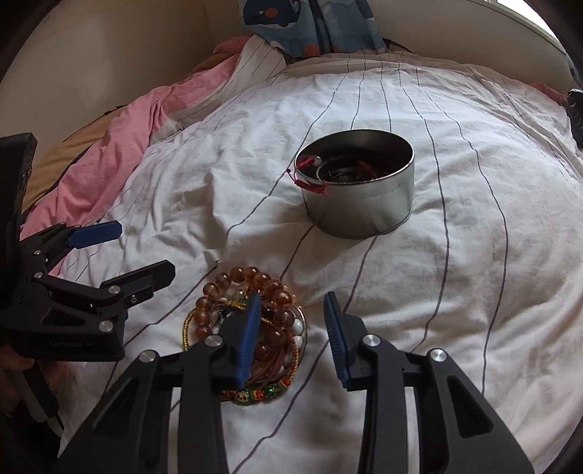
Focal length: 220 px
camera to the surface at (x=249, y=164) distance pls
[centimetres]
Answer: 23.0 centimetres
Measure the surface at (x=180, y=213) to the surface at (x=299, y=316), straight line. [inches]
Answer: 6.6 inches
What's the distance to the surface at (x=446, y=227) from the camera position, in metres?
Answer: 0.133 metres
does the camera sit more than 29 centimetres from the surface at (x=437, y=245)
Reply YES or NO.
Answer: NO
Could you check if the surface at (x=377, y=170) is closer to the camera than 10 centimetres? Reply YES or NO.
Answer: NO
